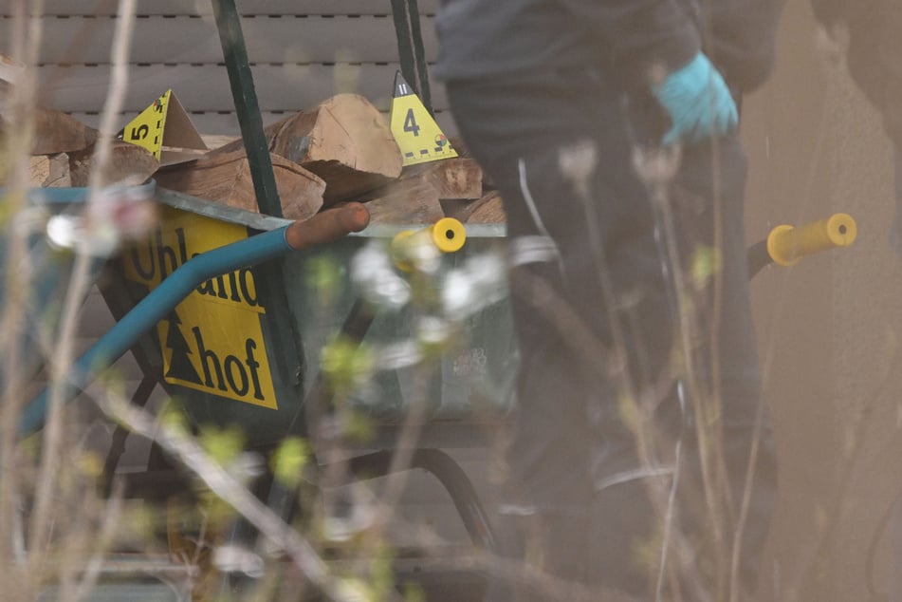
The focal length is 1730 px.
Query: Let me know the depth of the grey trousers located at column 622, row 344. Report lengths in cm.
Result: Maybe 258.8 cm.
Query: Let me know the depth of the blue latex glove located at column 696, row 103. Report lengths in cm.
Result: Maybe 261.8 cm.
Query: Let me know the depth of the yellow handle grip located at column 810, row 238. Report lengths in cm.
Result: Maybe 306.1 cm.
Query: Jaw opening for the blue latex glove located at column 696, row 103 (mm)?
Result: 103 mm wide.
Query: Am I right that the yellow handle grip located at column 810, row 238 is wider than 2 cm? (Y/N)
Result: Y
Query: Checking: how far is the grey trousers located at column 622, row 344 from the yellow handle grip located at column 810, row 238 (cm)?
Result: Somewhere around 63.0 cm.
